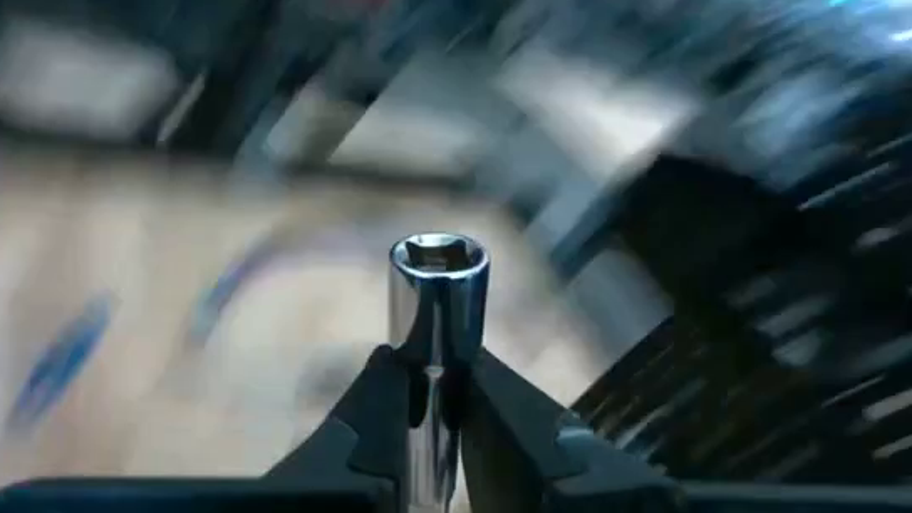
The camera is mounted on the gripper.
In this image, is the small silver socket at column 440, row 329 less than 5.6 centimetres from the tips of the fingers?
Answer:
yes
